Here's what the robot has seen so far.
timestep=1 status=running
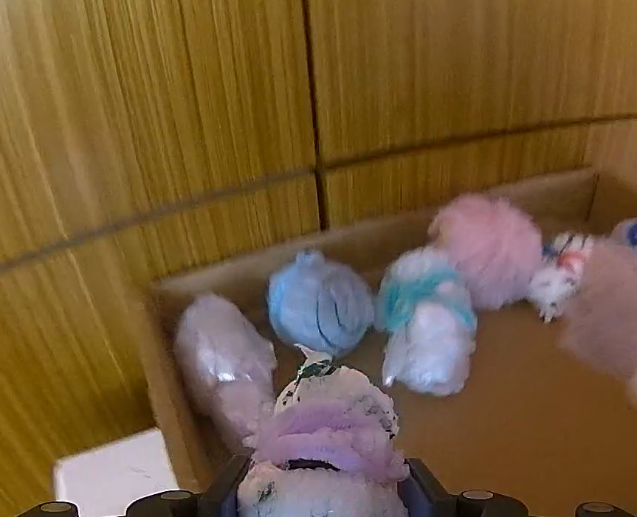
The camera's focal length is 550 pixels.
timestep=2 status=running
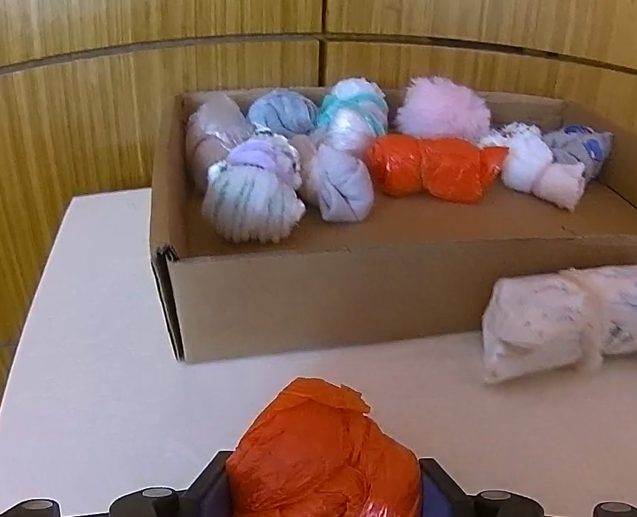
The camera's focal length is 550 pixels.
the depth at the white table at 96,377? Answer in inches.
Around 8.1 inches.
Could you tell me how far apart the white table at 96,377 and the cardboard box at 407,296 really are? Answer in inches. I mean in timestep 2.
5.1 inches or so.
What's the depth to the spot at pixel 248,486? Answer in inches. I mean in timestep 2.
About 4.7 inches.
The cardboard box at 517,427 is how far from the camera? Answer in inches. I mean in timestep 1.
9.6 inches.
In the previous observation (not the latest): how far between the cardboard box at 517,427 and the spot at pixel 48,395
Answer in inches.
Estimated: 10.3 inches.
